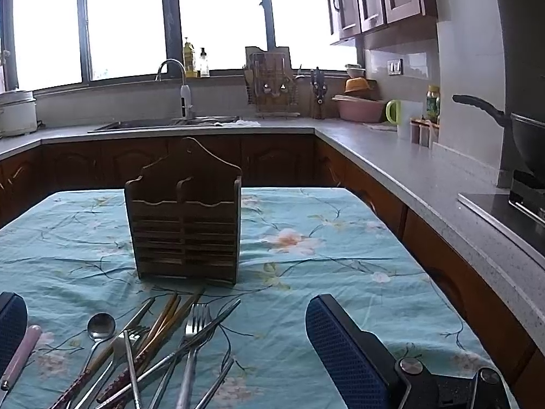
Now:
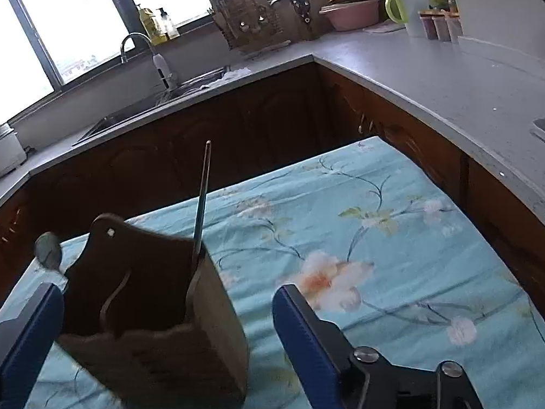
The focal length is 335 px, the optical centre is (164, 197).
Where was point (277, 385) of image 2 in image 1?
[257, 280]
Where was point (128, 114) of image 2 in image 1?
[143, 125]
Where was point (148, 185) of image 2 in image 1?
hidden
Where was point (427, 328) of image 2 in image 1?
[357, 272]
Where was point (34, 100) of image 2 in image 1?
[61, 83]
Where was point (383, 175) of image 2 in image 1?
[343, 205]
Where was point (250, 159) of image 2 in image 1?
hidden
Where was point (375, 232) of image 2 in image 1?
[330, 228]
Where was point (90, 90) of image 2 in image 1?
[114, 94]
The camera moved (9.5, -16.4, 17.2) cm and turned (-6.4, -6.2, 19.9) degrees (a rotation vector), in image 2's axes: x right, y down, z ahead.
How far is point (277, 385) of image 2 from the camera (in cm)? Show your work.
In image 1: (257, 280)
Lens distortion: too large to triangulate
Depth by eye ≈ 25.7 cm
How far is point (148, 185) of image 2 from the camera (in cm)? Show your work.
In image 1: hidden, so can't triangulate
Depth by eye ≈ 153.2 cm
